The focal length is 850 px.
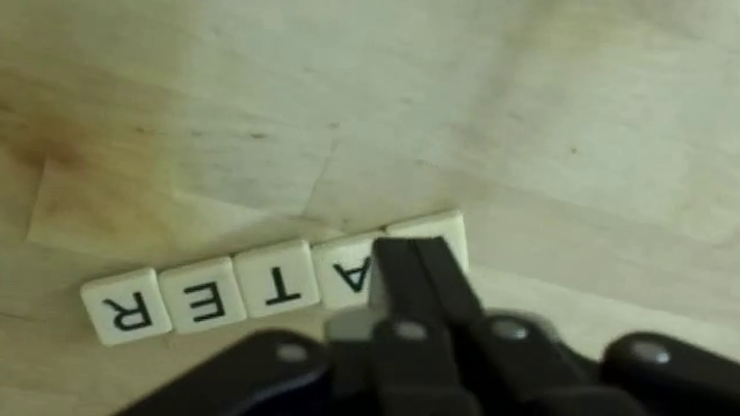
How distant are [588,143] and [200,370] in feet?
0.417

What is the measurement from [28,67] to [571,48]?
11.7cm

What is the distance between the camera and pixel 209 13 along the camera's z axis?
0.172 m

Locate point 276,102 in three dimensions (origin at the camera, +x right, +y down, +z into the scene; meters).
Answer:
(-0.021, -0.023, 0.186)

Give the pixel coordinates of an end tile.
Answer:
(450, 232)

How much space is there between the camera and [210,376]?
4.43 inches

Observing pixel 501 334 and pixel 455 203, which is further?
pixel 455 203

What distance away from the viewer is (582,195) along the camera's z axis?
0.218 metres

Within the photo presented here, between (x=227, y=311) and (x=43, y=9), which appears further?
(x=227, y=311)

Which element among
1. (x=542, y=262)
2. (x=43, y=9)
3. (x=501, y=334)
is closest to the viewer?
(x=501, y=334)

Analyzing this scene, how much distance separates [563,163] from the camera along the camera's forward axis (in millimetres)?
212

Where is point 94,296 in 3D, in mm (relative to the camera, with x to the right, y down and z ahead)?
(-66, 21, 198)

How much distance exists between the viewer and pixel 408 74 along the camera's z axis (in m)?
0.190

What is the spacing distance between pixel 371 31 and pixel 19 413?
137 mm

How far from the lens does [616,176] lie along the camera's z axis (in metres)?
0.217

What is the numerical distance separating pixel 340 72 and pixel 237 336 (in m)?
0.077

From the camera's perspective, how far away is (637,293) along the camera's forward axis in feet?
0.790

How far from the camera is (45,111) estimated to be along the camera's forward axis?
175 mm
